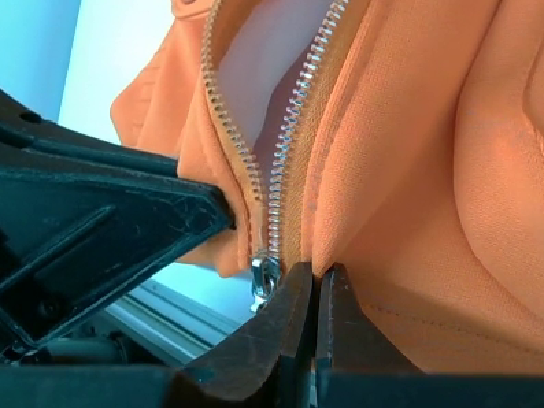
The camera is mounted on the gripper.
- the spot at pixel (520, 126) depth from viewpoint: 15.1 cm
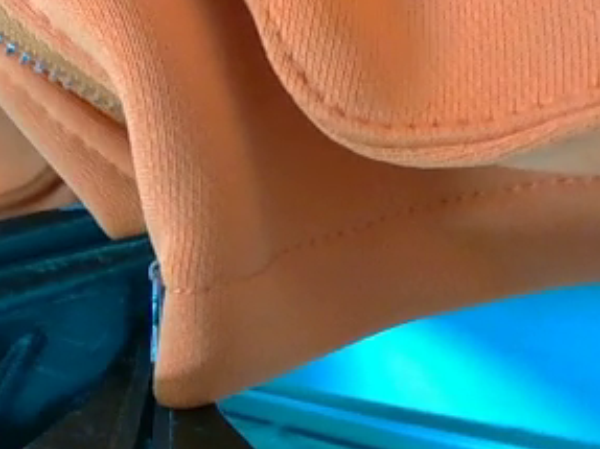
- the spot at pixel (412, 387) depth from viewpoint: 18.3 cm
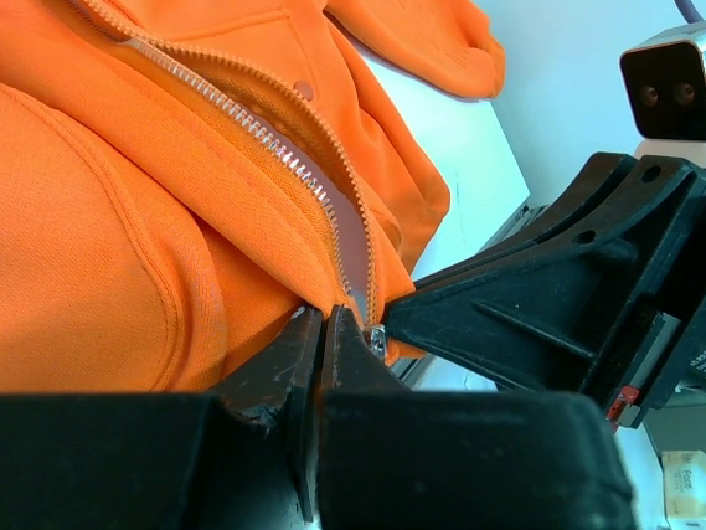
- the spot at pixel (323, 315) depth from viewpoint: 13.2 cm
